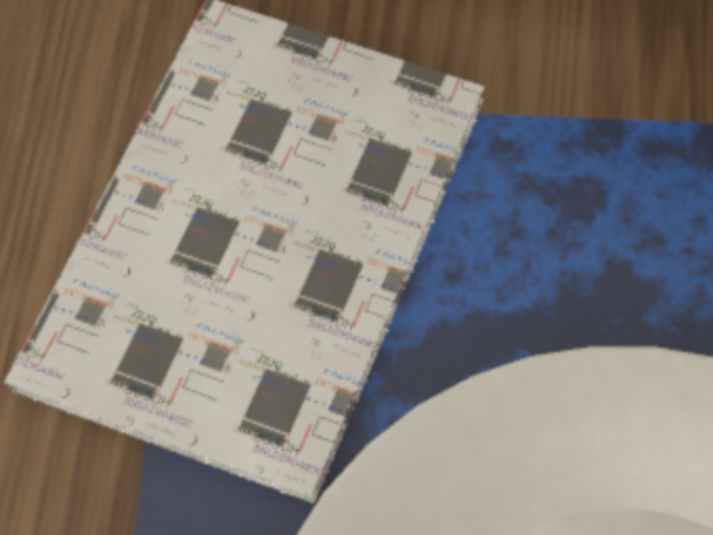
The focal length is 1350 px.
1. The book seen at (x=252, y=248) closer than 100cm to the lens? Yes or no?
yes
2. Along the viewing direction, how far away is the surface at (x=382, y=336)? Round it.
Its depth is about 53cm.
3. How far is it from the book seen at (x=252, y=248) over to the surface at (x=370, y=517)? Round it.
Estimated: 12cm.
4. how far between the surface at (x=508, y=120) and the surface at (x=175, y=206)
Round it.
Looks like 14cm.
5. Compute the depth of the surface at (x=508, y=120) in camera coordinates. Round it.
The surface at (x=508, y=120) sits about 56cm away.
